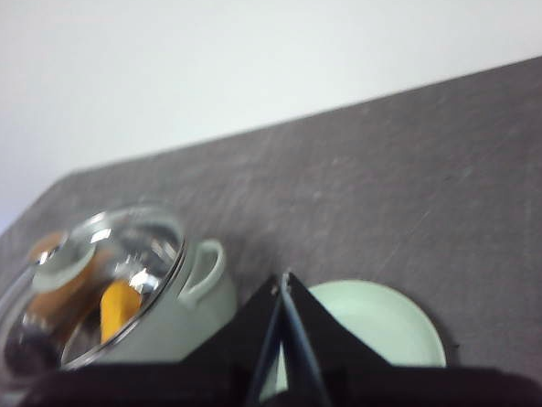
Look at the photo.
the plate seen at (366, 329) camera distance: 0.412 meters
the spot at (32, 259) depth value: 0.402 meters
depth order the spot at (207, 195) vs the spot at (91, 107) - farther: the spot at (91, 107)
